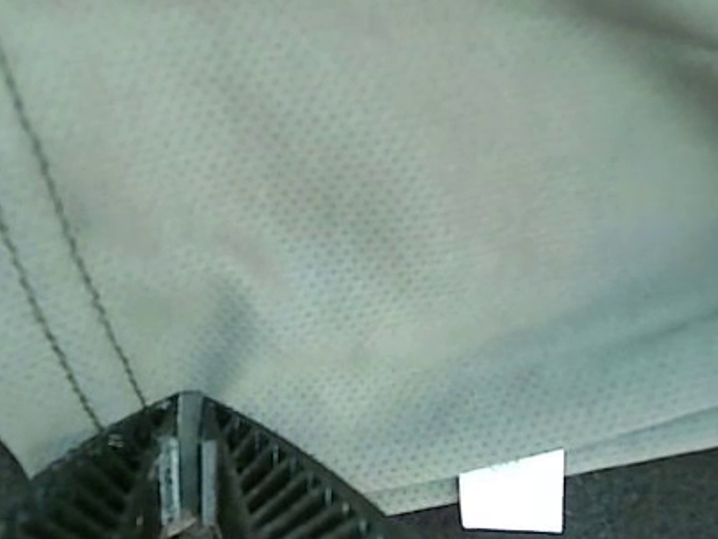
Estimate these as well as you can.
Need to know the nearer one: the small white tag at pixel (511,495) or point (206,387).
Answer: point (206,387)
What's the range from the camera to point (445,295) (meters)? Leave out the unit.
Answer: 0.16
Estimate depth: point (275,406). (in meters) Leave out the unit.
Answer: 0.15
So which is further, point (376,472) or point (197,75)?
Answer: point (376,472)
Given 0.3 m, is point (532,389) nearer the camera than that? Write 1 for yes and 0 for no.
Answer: 1
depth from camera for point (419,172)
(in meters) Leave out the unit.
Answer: 0.15
